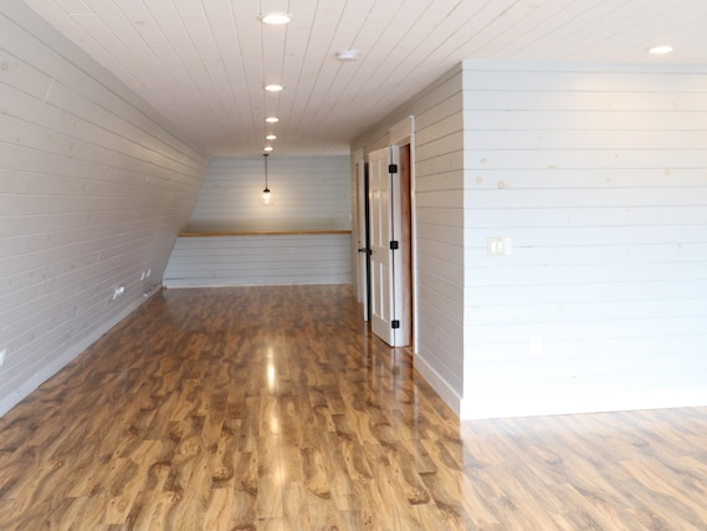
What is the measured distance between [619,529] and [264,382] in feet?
9.90

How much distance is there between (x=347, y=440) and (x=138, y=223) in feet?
13.5

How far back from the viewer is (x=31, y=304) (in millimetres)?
4238

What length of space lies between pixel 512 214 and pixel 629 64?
119 cm

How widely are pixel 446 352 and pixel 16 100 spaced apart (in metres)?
3.10

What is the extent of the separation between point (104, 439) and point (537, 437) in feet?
8.55

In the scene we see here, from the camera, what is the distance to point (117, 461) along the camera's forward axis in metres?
3.52

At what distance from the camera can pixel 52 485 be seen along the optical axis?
322 cm

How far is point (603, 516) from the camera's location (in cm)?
285

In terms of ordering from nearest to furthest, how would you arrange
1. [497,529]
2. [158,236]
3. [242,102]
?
1. [497,529]
2. [242,102]
3. [158,236]

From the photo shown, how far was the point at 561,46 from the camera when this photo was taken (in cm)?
358

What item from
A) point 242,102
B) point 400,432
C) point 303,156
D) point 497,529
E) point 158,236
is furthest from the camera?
point 303,156

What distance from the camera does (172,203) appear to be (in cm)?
857

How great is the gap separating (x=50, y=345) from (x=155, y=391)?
1022mm

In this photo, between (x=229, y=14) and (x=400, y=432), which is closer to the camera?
(x=229, y=14)

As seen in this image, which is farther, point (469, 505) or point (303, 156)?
point (303, 156)

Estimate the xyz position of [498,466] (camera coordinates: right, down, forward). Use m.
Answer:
(0.77, 1.07, 3.41)

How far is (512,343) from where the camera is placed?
4171 millimetres

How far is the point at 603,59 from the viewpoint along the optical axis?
3915 mm

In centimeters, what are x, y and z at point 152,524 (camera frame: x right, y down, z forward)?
(-89, 115, 282)

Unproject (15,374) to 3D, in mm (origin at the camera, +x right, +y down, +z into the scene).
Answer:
(-2381, 770, 4455)

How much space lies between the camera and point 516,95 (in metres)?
4.01

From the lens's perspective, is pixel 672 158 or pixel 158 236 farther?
pixel 158 236
